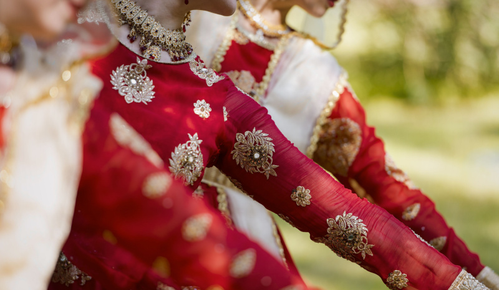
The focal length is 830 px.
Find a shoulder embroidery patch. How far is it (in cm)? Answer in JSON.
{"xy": [133, 82], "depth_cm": 124.0}
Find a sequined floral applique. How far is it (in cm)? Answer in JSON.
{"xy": [347, 237], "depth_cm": 132.0}
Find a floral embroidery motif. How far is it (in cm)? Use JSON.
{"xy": [338, 145], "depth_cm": 163.6}
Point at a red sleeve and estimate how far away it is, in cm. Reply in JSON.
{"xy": [385, 179], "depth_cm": 159.5}
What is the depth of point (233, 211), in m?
1.589
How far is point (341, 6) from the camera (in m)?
1.813
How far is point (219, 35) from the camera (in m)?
1.603
